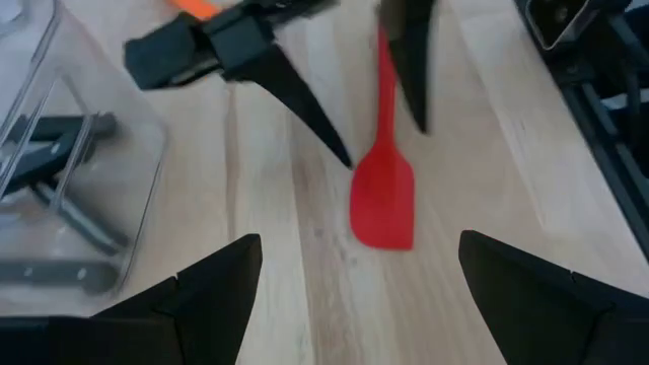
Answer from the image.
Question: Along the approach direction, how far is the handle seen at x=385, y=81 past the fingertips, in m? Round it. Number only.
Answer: 0.14

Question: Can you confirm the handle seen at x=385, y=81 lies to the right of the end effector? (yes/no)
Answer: Yes

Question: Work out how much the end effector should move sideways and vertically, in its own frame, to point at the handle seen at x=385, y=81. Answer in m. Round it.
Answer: 0.03 to the right, 0.05 up

